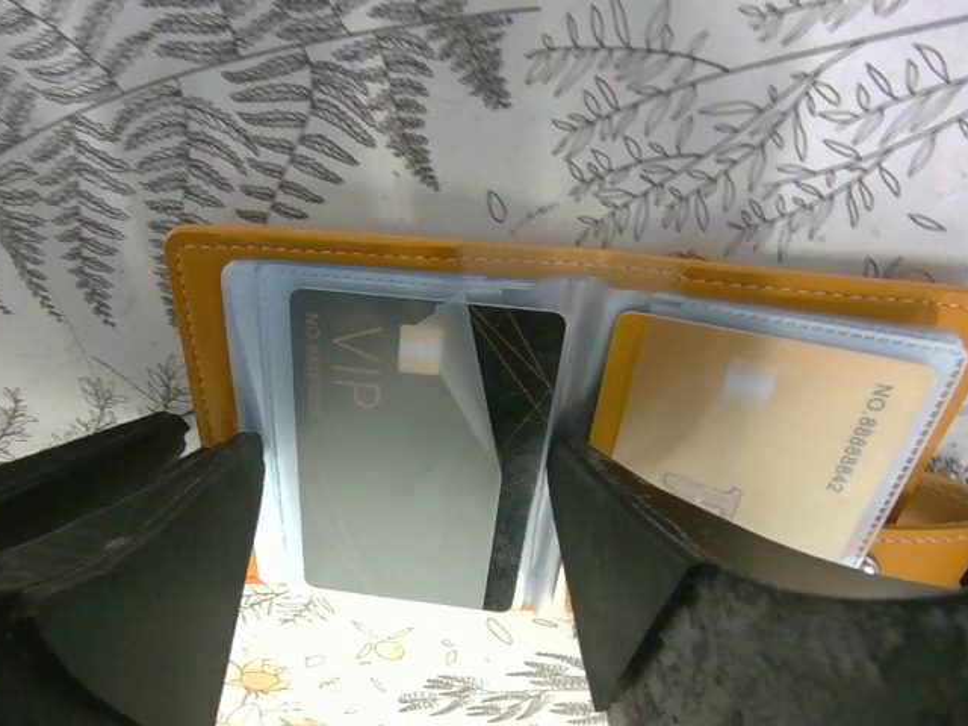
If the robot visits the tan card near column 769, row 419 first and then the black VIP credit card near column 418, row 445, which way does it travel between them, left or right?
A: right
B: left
B
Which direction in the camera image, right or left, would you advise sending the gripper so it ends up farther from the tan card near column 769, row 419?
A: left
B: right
A
